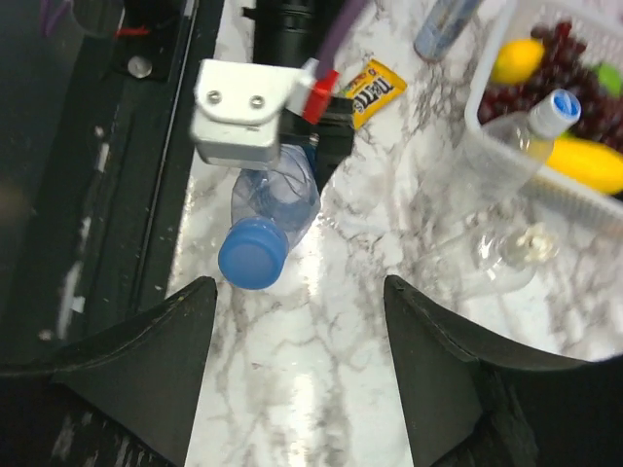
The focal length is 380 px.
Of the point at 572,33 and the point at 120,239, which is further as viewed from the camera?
the point at 572,33

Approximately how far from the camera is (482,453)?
0.07 metres

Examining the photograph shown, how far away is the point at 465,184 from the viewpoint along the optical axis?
1.409ft

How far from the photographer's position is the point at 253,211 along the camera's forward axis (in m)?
0.22

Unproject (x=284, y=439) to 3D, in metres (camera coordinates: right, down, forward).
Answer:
(-0.032, 0.220, 0.409)

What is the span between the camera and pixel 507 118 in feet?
1.17

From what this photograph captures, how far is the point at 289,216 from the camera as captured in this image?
231mm

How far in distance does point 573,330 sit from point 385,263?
0.27 meters

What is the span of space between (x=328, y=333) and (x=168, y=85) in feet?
1.23

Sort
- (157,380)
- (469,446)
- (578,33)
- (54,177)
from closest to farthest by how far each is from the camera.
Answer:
(469,446)
(157,380)
(54,177)
(578,33)

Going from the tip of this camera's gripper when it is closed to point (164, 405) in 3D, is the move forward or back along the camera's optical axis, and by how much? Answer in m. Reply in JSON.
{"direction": "back", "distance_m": 0.052}

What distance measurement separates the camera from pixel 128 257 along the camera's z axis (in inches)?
17.08

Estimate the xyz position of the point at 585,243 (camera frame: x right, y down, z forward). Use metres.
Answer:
(0.379, 0.011, 0.528)

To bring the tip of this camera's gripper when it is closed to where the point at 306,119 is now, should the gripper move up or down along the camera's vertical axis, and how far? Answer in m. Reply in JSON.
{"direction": "up", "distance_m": 0.071}

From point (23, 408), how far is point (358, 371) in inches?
16.52

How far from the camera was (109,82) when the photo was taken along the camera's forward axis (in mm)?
480

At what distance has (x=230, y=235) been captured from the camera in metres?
0.19

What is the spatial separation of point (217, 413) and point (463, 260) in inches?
11.82

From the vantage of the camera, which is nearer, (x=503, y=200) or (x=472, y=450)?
(x=472, y=450)

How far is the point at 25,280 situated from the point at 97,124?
199mm

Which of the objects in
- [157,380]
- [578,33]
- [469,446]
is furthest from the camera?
[578,33]

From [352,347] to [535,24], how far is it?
19.74 inches

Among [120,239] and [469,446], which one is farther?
[120,239]

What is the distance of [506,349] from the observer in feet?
0.25

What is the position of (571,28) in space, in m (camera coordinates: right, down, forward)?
(0.342, -0.275, 0.501)

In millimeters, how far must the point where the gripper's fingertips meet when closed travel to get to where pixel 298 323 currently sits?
305

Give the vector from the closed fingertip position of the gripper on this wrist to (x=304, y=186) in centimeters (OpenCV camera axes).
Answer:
(0.0, -5.2, 10.3)
